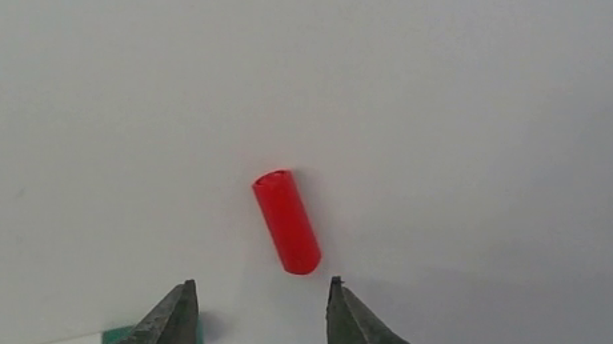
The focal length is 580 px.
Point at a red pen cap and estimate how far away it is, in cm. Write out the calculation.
Pixel: (273, 188)
Endpoints: (269, 172), (306, 274)
Size in the image = √((306 − 269)² + (274 − 172)²) = 109 px
True size ≈ 3.3 cm
Depth = focal length × true size ÷ size in the image = 580 × 3.3 ÷ 109 = 17.6 cm
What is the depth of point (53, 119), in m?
0.16
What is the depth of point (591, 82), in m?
0.17
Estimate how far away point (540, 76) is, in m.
0.17
